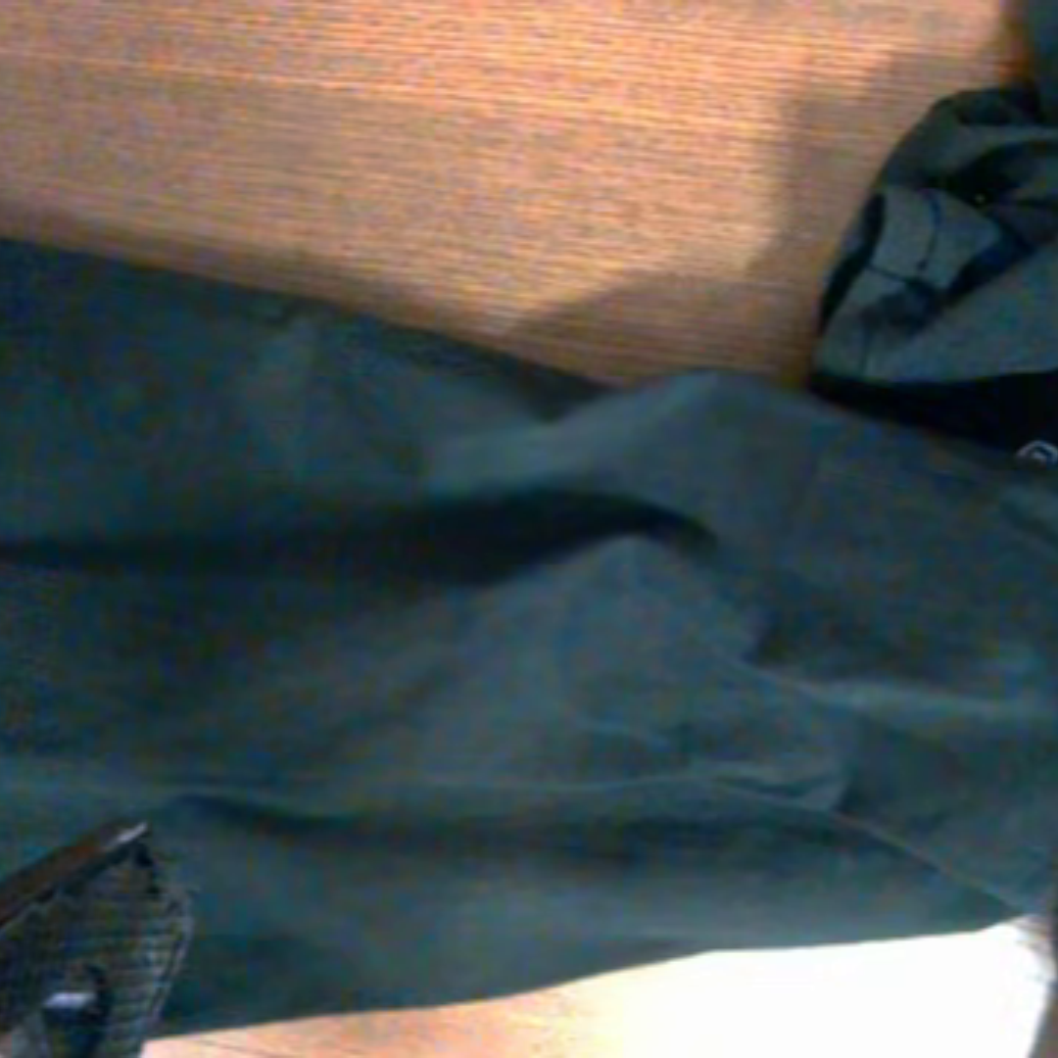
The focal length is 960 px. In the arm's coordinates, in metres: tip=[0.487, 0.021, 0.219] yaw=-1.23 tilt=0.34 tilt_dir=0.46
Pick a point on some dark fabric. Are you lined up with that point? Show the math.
Dark fabric: pixel (568, 680)
Going straight down, the gripper lands at: (644, 578)
Error right in the picture ≈ -0.024 m
Error up in the picture ≈ -0.036 m
Picture right, in the arm's axes = (cos(yaw), sin(yaw)) = (cos(-1.23), sin(-1.23)) = (0.334, -0.942)
Picture up, in the arm's axes = (-sin(yaw), cos(yaw)) = (0.942, 0.334)
Move = error right * picture right + error up * picture up = -0.024 * (0.334, -0.942) + (-0.036) * (0.942, 0.334) = (-0.042, 0.011) m
New position = tip + move = (0.487, 0.021) + (-0.042, 0.011) = (0.445, 0.032) m
Length of the move = sqrt((-0.042)^2 + 0.011^2) = 0.043 m
Lined up (within 0.02 m)? 0.043 >= 0.02, so no
